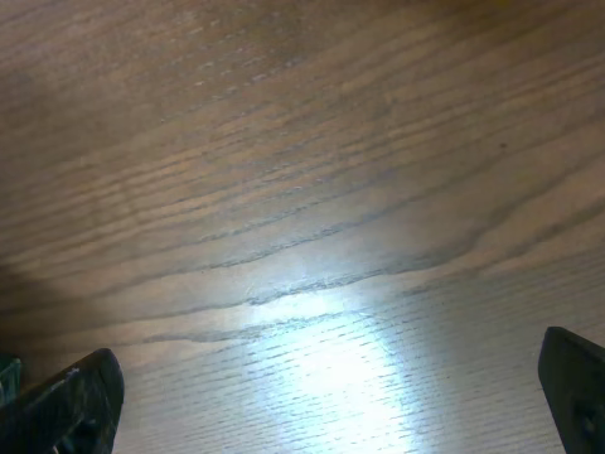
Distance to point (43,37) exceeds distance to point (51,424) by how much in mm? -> 131
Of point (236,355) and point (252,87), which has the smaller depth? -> point (252,87)
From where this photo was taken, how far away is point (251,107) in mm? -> 204
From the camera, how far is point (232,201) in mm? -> 219
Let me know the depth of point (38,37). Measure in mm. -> 205
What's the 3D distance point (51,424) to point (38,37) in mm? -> 202
